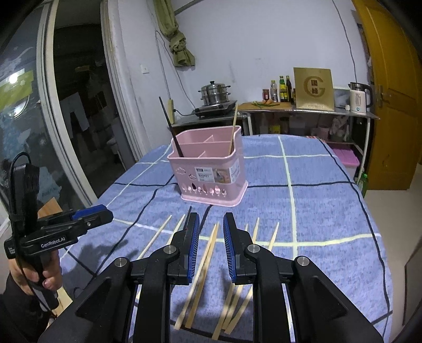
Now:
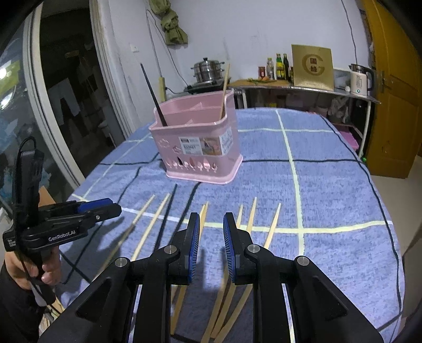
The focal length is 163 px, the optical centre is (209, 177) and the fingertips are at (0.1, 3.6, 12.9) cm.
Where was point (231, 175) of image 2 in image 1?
[238, 199]
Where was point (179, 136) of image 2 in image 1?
[194, 166]
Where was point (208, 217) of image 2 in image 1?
[219, 234]
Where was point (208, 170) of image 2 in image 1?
[219, 195]
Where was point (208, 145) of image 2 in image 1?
[219, 174]
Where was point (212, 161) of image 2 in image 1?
[222, 187]
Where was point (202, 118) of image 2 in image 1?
[214, 151]
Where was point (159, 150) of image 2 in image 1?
[174, 175]
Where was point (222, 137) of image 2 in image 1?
[231, 168]
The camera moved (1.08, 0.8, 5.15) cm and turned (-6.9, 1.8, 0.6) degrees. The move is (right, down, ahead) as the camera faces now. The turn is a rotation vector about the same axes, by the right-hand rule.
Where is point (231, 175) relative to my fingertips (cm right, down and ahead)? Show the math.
Same point in image 1: (238, 199)
Lens distortion: small
Corrected for the turn = (238, 199) rotated by (6.9, -1.8, -0.6) degrees = (233, 179)
Parallax in y = 179 - 175 = 4 px, too small to triangulate
Estimated depth ≈ 28.3 cm
Right of the camera = (x - centre x) × depth / focal length = (231 - 209) × 28.3 / 163 = 3.8 cm
Down from the camera = (y - centre y) × depth / focal length = (175 - 177) × 28.3 / 163 = -0.3 cm
From the fingertips = (right, down, depth) - fingertips = (3.8, -0.3, 28.3) - (0.1, 3.6, 12.9) = (3.7, -3.9, 15.4) cm
Would closing now pinch that exact spot? no
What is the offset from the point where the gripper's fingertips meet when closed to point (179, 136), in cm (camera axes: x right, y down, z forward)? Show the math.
Same point in image 1: (194, 166)
Lens distortion: too large to triangulate
Estimated depth ≈ 25.5 cm
Right of the camera ≈ -5.0 cm
Down from the camera ≈ -6.5 cm
From the fingertips = (right, down, depth) - fingertips = (-5.0, -6.5, 25.5) - (0.1, 3.6, 12.9) = (-5.1, -10.1, 12.6) cm
Would closing now pinch that exact spot? no
